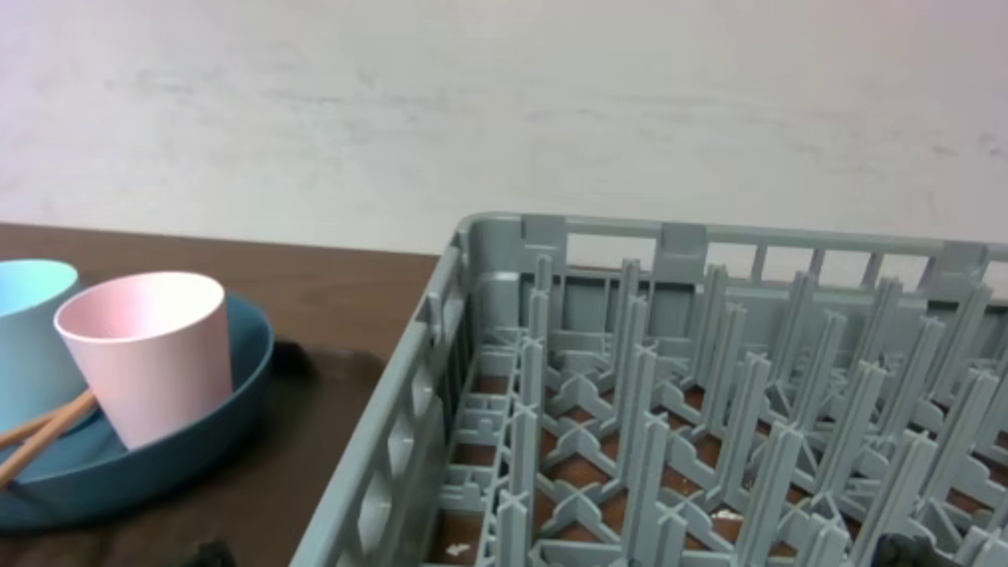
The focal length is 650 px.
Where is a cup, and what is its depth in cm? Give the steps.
Pixel: (171, 390)
Opposite edges: (89, 383), (225, 310)
Span in pixels = sqrt((225 - 89)^2 + (383 - 310)^2) = 154 px
Real span: about 7.3 cm
Depth = focal length * real span / span in pixels = 650 * 7.3 / 154 = 30.8 cm
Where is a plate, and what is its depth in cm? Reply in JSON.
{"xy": [88, 478], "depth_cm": 28.3}
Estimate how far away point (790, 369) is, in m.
0.421
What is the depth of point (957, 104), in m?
0.514
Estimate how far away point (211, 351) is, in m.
0.328
